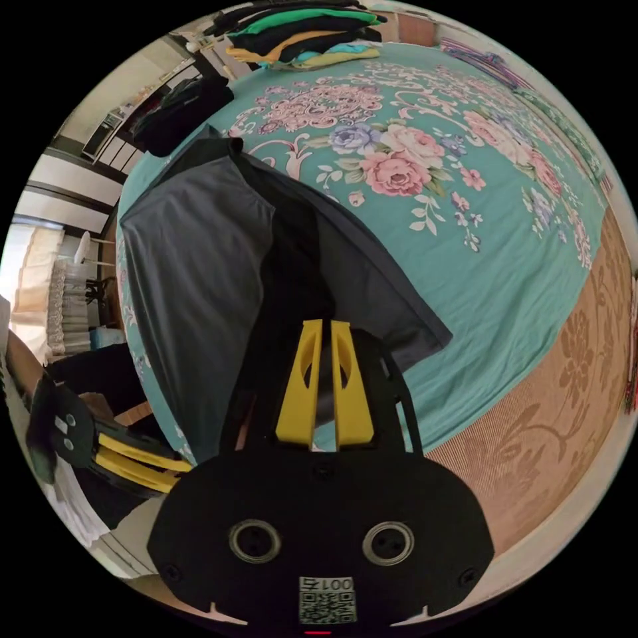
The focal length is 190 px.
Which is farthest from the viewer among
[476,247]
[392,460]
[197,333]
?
[197,333]

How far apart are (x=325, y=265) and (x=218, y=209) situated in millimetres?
236

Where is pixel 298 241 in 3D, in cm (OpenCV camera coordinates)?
(-3.2, -11.5, 24.0)

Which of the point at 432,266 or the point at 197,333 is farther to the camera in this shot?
the point at 197,333

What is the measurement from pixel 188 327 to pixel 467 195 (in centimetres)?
52.3

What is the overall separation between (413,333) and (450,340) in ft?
0.182

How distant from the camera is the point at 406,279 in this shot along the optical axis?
21.9 centimetres

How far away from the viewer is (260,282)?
0.253 meters

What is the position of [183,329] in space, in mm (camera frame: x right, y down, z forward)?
(-252, 8, 287)

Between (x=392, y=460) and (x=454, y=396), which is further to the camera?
(x=454, y=396)

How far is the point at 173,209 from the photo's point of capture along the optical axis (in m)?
0.297

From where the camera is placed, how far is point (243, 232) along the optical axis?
0.261m

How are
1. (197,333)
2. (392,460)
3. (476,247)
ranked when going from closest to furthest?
(392,460) < (476,247) < (197,333)

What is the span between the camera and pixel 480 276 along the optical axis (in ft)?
0.659

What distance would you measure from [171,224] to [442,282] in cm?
52.9

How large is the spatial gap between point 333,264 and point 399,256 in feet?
0.286

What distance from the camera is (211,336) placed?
0.904 feet

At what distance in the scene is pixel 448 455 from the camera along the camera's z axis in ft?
0.704

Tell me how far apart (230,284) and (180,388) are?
225mm

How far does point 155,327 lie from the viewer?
0.290 metres

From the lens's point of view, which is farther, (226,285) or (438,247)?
(226,285)

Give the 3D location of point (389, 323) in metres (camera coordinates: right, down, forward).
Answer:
(0.085, -0.002, 0.223)

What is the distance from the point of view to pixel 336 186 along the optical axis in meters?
0.236
